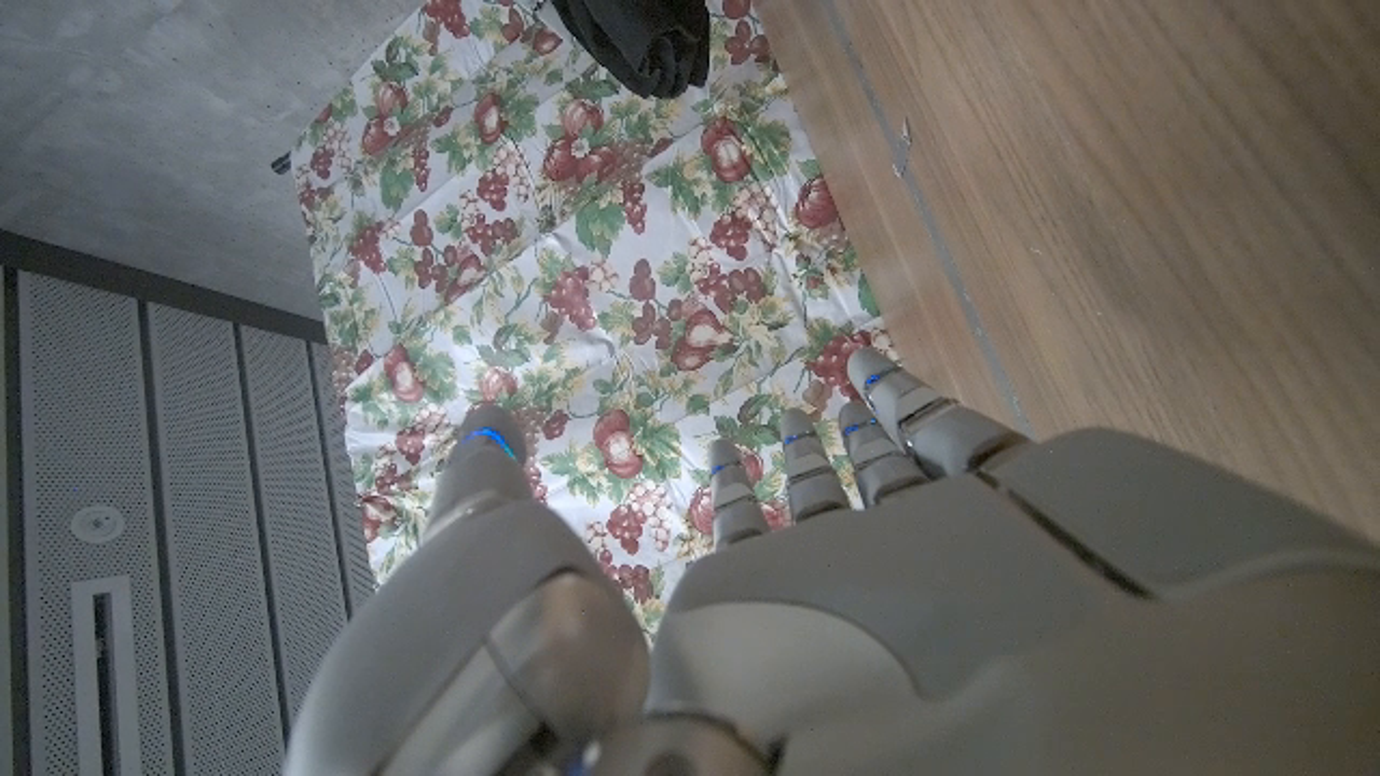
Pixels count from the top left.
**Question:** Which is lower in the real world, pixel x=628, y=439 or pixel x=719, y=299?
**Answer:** It's pixel x=719, y=299.

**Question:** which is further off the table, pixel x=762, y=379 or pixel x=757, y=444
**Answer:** Pixel x=757, y=444 is higher.

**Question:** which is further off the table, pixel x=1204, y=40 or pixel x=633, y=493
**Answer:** It's pixel x=633, y=493.

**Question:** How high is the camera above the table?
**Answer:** It's 0.121m up.

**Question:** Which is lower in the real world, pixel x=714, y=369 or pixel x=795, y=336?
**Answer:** Pixel x=795, y=336 is lower.

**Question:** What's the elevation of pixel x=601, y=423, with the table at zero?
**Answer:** It's 0.389m up.

